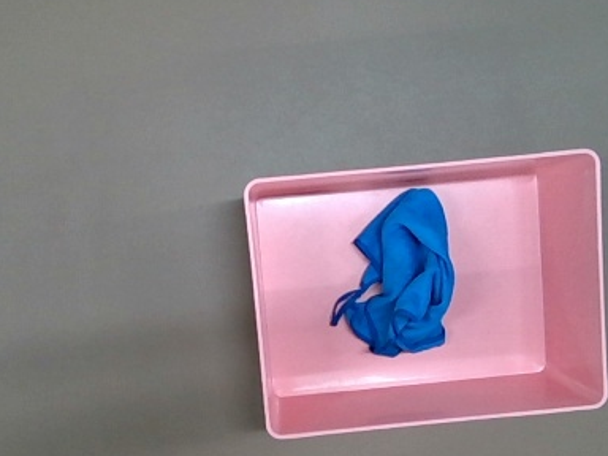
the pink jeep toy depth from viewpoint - not in frame
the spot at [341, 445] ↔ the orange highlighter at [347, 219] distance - no orange highlighter visible
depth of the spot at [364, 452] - 66.2 cm
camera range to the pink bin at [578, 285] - 61.5 cm
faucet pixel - not found
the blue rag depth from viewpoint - 62.5 cm
